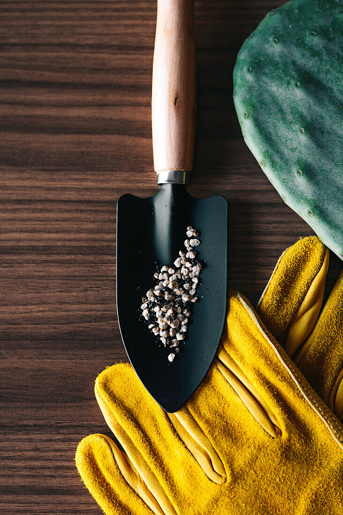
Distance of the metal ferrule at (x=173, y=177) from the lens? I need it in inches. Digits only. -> 11.7
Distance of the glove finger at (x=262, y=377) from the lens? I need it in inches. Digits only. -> 11.2
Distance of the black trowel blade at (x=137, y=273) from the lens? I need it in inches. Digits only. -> 11.8
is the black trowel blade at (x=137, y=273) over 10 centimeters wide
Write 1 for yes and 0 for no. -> 0
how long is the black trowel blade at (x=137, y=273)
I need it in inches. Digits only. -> 5.8
